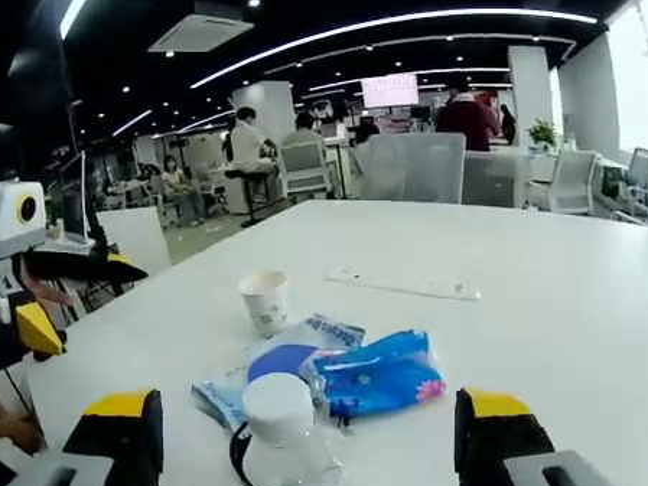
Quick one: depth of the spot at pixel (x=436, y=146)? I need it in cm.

Estimated at 103.8 cm.

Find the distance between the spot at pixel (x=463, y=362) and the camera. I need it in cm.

32.7 cm from the camera.

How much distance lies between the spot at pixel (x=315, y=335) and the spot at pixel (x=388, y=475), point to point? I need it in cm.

21.6 cm or so.

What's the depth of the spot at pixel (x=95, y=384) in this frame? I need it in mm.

Depth: 325 mm.

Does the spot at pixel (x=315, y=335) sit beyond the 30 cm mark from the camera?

Yes.

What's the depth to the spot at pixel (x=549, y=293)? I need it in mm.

It's about 408 mm away.

